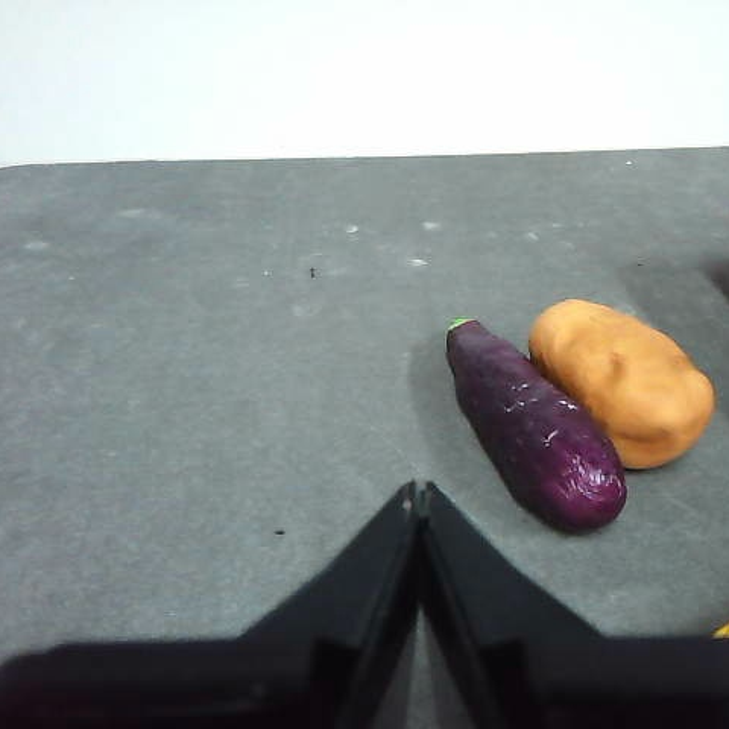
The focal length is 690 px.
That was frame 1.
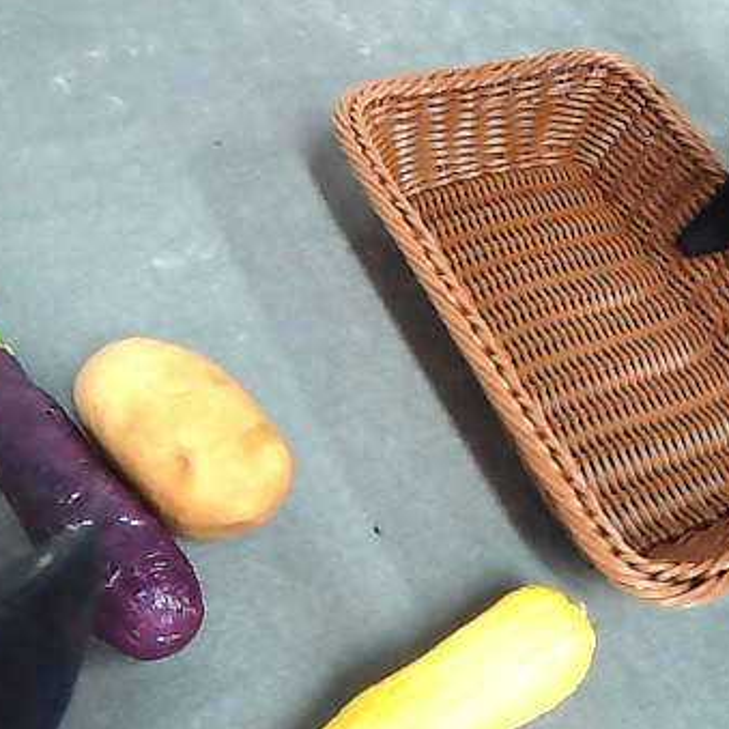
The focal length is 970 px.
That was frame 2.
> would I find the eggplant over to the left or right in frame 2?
Left
